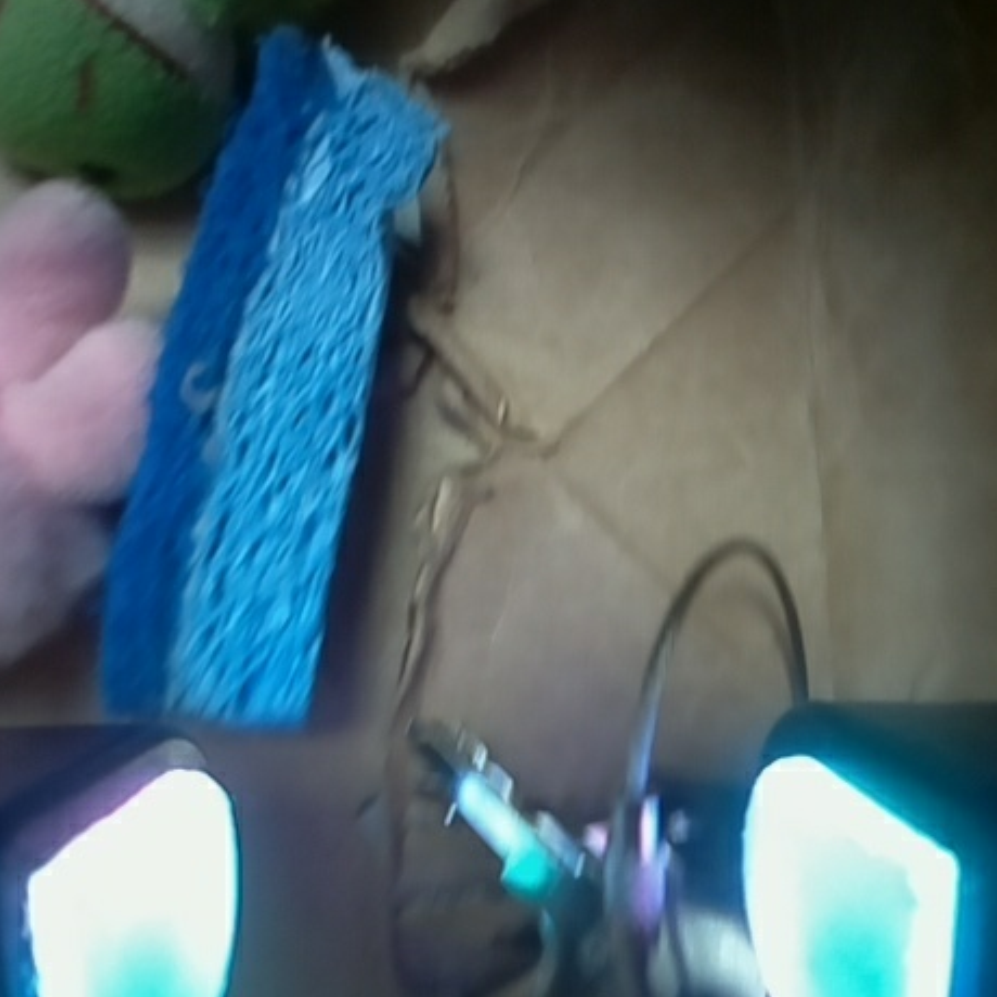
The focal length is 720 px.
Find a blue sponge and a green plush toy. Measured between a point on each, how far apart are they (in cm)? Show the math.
Blue sponge: pixel (226, 549), depth ≈ 7.0 cm
Green plush toy: pixel (96, 87), depth ≈ 7.5 cm
Offset in the image plane ≈ 5.4 cm
Depth offset = 7.5 - 7.0 = 0.5 cm
Straight-line distance = √(offset in the image plane² + depth offset²) = √(5.4² + 0.5²) = 5.4 cm
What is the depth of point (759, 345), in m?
0.10
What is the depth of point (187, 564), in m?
0.07
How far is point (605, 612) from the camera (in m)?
0.10
